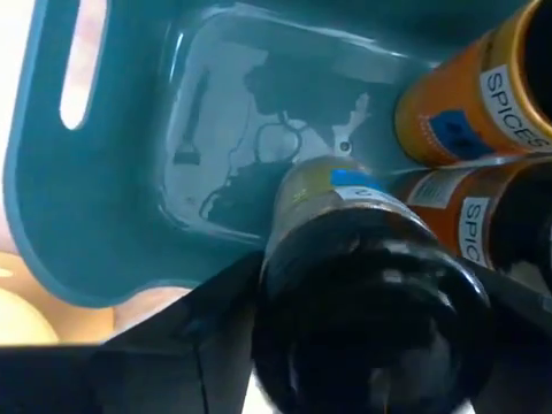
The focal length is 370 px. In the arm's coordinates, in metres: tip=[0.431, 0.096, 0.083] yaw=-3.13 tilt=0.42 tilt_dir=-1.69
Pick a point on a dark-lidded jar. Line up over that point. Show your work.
Dark-lidded jar: at (372, 329)
Going straight down, the gripper lands at: (345, 272)
Gap right in the image ~ -0.003 m
Gap up in the image ~ -0.004 m
Image right, in the arm's axes = (cos(yaw), sin(yaw)) = (cos(-3.13), sin(-3.13)) = (-1.000, -0.012)
Image up, in the arm's axes = (-sin(yaw), cos(yaw)) = (0.012, -1.000)
Move = gap right * image right + gap up * image up = -0.003 * (-1.000, -0.012) + (-0.004) * (0.012, -1.000) = (0.003, 0.004) m
Goal = tip + move = (0.431, 0.096) + (0.003, 0.004) = (0.434, 0.100) m
Length of the move = sqrt(0.003**2 + 0.004**2) = 0.005 m
Lined up already (within 0.02 m)? 0.005 < 0.02, so yes
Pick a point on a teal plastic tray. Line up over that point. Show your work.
Teal plastic tray: at (252, 85)
Going straight down, the gripper lands at: (345, 272)
Gap right in the image ~ -0.034 m
Gap up in the image ~ 0.081 m
Image right, in the arm's axes = (cos(yaw), sin(yaw)) = (cos(-3.13), sin(-3.13)) = (-1.000, -0.012)
Image up, in the arm's axes = (-sin(yaw), cos(yaw)) = (0.012, -1.000)
Move = gap right * image right + gap up * image up = -0.034 * (-1.000, -0.012) + 0.081 * (0.012, -1.000) = (0.035, -0.081) m
Goal = tip + move = (0.431, 0.096) + (0.035, -0.081) = (0.466, 0.015) m
Length of the move = sqrt(0.035**2 + (-0.081)**2) = 0.088 m
Lined up already (within 0.02 m)? 0.088 >= 0.02, so no
